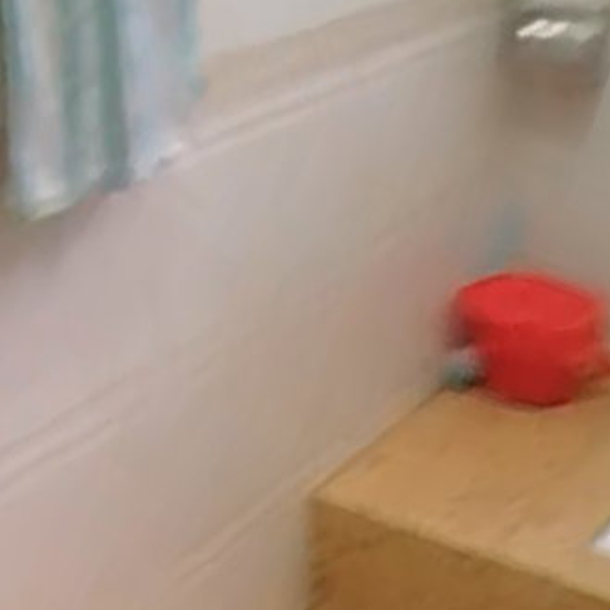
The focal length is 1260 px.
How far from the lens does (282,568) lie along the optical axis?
210.5cm

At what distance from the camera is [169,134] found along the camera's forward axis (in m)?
1.36

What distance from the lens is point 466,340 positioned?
2.56 m

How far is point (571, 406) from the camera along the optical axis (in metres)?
2.57

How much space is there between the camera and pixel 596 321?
2.61 metres

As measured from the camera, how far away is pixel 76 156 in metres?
1.28

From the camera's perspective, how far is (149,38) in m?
1.31

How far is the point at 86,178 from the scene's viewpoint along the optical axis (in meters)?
1.28

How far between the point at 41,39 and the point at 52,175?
135 millimetres

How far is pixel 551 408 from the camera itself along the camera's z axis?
250.2 centimetres

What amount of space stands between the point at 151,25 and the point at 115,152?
0.456ft

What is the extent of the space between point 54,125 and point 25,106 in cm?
4.0

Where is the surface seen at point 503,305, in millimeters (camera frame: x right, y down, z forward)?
(399, 0, 2572)

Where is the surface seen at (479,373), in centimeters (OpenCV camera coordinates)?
(34.3, 13.5, 251.3)

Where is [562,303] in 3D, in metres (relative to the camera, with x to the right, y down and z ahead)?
(0.528, -0.004, 2.625)
